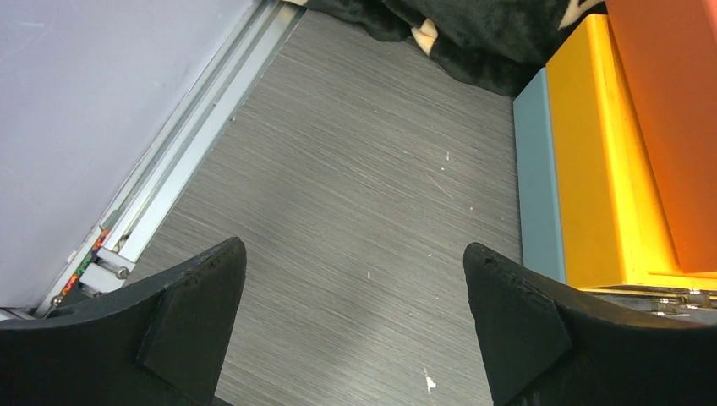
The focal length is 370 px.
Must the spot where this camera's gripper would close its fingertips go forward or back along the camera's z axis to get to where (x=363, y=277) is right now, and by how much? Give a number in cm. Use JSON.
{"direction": "forward", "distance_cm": 23.4}

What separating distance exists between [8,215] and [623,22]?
1.802 ft

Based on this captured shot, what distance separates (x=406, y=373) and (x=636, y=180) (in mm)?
261

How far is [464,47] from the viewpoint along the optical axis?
0.432m

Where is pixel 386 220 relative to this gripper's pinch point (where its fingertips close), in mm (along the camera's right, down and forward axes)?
(34, -1, 252)

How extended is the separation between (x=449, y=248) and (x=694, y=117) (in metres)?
0.227

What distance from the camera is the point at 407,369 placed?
0.362m

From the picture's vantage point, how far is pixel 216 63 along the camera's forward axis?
1.571 feet

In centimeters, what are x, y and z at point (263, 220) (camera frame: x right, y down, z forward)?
(-10.2, 1.6, 39.3)

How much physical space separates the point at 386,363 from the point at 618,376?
328mm

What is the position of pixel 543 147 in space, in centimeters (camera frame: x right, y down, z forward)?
(18.9, -5.9, 37.2)

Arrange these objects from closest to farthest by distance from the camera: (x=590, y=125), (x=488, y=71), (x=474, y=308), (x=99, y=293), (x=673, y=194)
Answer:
(x=474, y=308) < (x=673, y=194) < (x=590, y=125) < (x=99, y=293) < (x=488, y=71)

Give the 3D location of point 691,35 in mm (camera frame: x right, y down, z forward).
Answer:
(214, -109, 233)

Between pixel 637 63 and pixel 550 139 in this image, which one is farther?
pixel 550 139

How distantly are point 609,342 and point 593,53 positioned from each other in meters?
0.327

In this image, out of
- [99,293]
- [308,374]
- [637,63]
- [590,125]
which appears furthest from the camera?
[99,293]

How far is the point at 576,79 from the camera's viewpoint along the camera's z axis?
32.6 centimetres

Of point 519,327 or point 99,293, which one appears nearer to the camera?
point 519,327

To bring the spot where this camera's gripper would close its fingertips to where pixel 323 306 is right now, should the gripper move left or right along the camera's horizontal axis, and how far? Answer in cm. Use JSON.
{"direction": "left", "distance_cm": 3.3}

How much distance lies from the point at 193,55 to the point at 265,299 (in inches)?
12.54

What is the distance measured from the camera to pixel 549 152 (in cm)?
36.0

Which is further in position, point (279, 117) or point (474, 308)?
point (279, 117)

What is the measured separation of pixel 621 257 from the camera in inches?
10.15

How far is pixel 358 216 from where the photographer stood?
0.401 m

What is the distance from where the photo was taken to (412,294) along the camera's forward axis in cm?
38.1

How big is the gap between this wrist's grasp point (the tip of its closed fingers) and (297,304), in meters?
0.245

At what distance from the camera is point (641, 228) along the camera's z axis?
0.855ft
